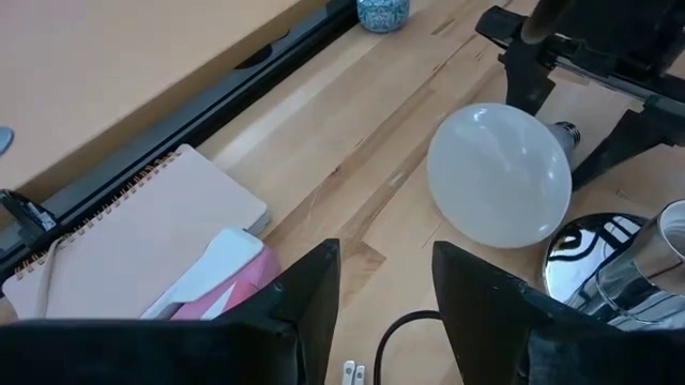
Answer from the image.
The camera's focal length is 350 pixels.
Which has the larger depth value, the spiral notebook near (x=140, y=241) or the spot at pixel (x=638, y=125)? The spiral notebook near (x=140, y=241).
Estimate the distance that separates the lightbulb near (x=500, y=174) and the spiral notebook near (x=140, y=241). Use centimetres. About 27.4 cm.
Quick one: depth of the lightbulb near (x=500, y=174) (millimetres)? About 219 mm.
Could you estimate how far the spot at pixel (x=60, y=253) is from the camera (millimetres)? About 282 mm.
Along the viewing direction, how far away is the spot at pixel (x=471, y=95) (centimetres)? About 34.0 cm.
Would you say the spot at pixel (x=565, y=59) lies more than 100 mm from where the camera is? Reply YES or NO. YES.
